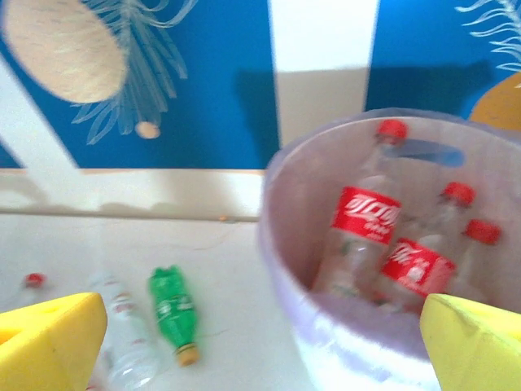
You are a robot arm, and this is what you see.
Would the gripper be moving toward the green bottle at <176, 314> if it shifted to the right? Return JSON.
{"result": false}

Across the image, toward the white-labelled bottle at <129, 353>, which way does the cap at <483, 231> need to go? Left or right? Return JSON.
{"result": "left"}

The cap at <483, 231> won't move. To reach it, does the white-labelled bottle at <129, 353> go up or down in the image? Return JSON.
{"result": "up"}

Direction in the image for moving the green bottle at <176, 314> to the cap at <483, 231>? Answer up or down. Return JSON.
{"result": "up"}

